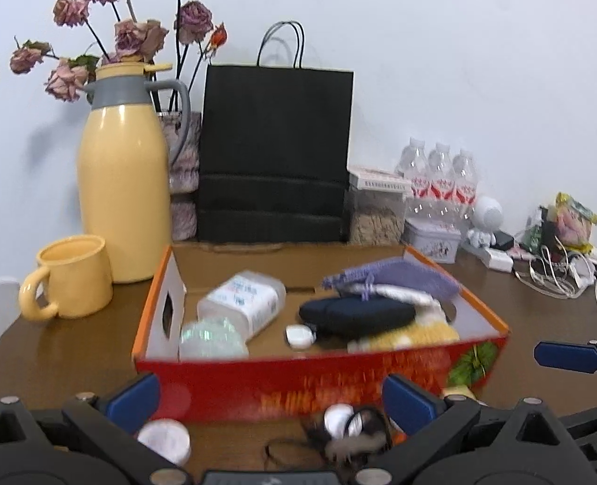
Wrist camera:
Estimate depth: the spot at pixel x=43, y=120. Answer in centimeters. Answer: Approx. 60.5 centimeters.
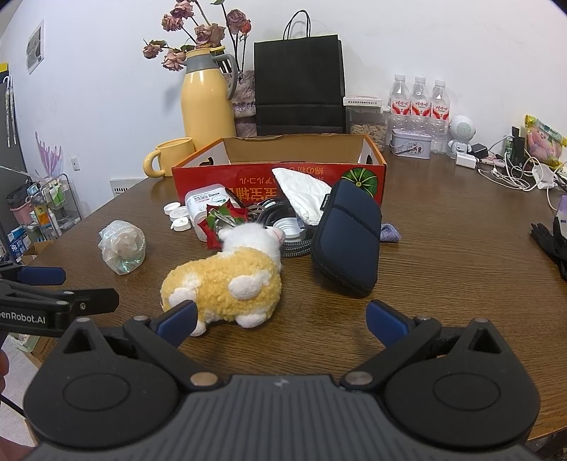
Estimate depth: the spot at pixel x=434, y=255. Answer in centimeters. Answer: Approx. 27.5 centimeters.
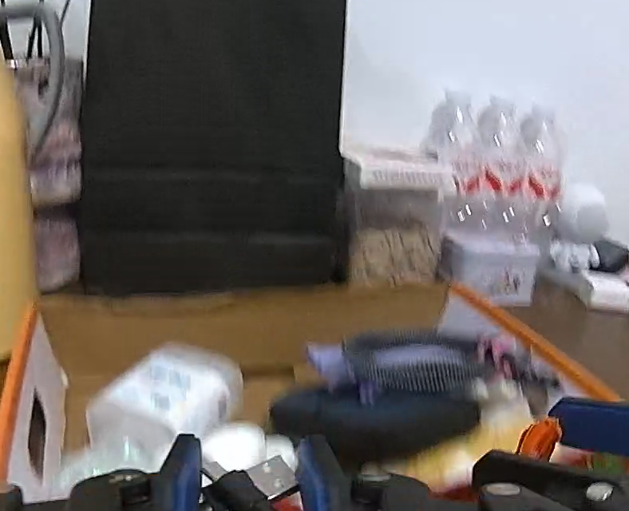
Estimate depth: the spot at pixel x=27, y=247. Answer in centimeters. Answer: Approx. 44.7 centimeters.
